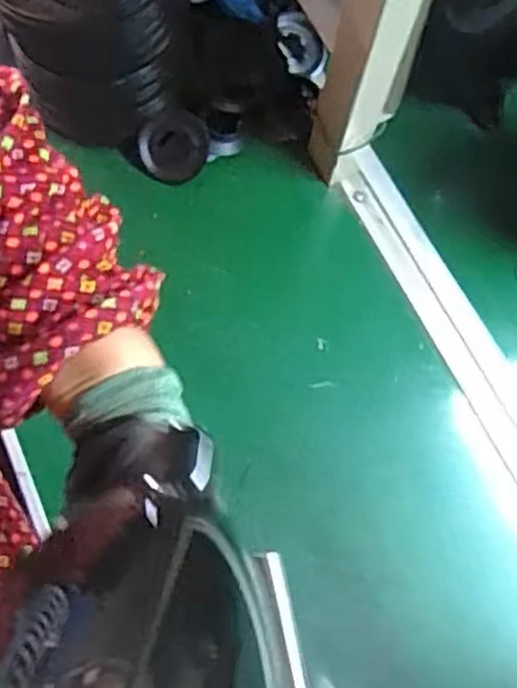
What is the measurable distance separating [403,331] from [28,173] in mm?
336

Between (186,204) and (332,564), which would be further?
(186,204)

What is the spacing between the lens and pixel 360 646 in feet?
1.78

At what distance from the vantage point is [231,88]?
633mm

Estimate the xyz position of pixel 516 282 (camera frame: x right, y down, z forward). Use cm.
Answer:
(21.1, -5.3, 64.3)

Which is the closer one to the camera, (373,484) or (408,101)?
(373,484)

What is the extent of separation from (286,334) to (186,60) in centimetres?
25.1

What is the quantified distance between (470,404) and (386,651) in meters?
0.19

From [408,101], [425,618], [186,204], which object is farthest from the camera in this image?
[408,101]

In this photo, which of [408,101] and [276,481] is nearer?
[276,481]

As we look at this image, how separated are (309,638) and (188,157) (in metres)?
0.38

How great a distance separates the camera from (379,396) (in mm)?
603

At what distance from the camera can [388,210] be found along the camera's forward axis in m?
0.65

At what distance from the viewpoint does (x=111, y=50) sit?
523 millimetres

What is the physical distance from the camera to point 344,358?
60.6 centimetres

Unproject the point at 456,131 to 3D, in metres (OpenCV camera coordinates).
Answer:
(0.183, -0.200, 0.707)

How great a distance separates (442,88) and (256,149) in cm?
18.3

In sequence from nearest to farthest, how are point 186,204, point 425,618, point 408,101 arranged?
1. point 425,618
2. point 186,204
3. point 408,101

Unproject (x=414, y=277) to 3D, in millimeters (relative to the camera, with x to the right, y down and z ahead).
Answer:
(126, -57, 631)

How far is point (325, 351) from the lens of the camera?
605mm

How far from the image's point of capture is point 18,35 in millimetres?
512

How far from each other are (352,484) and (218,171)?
11.06 inches

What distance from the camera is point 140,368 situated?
0.41m
